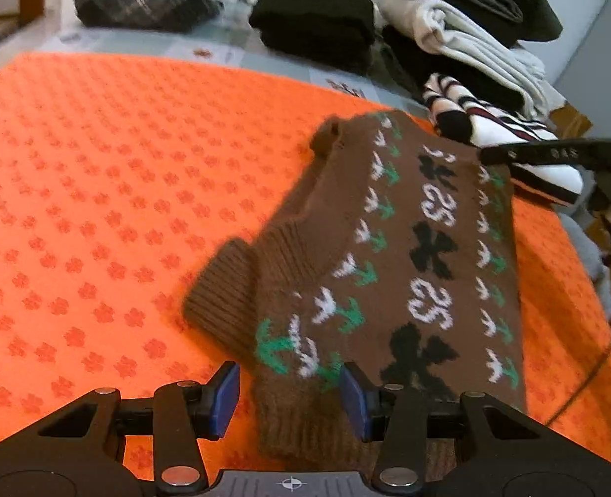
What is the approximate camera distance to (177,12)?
0.428m

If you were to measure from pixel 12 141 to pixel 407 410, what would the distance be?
13.38 inches

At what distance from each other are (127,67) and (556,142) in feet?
1.441

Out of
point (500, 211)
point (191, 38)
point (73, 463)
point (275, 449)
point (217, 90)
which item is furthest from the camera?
point (191, 38)

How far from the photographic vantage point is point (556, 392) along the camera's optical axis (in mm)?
249

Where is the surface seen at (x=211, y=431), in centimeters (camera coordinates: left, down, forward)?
(2.6, 5.0, 9.1)

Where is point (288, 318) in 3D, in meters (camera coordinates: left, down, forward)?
(0.008, 0.031, 0.166)

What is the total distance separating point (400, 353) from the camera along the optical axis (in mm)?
181

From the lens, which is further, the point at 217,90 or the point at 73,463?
the point at 217,90

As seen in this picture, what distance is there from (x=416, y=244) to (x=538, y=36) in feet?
1.891

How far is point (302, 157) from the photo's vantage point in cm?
32.7

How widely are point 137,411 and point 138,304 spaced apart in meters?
0.118

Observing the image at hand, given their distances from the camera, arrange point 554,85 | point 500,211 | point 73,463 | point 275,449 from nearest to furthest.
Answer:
point 73,463, point 275,449, point 500,211, point 554,85

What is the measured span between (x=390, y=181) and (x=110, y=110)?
259mm

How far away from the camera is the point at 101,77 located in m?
0.328

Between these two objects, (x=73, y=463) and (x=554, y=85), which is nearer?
(x=73, y=463)

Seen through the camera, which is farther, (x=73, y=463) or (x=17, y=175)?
(x=17, y=175)

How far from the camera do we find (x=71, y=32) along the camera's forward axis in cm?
39.7

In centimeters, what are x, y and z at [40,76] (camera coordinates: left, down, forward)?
(29.4, -20.2, 30.4)

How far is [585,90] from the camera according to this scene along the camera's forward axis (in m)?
1.035

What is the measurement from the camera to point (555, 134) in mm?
944

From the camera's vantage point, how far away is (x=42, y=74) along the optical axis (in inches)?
12.10

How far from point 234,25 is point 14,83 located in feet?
1.266
